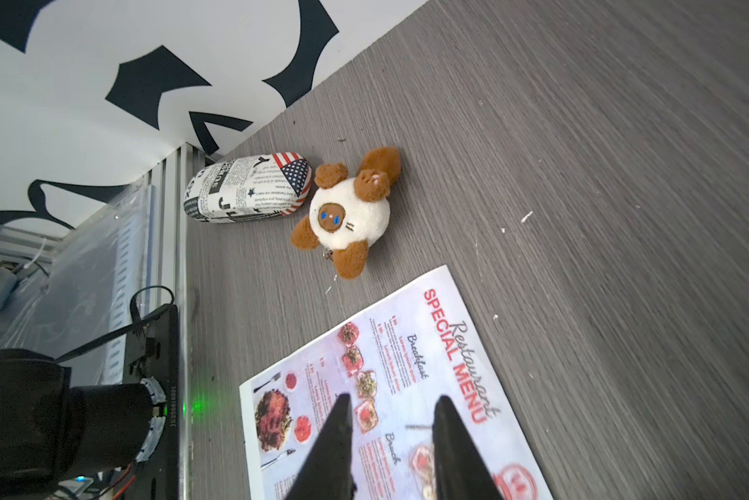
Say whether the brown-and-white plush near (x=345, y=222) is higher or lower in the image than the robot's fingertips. higher
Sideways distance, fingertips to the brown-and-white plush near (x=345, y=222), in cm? 4.5 cm left
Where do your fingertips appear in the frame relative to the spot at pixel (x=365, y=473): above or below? above
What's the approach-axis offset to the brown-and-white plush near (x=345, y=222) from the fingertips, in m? 0.153 m
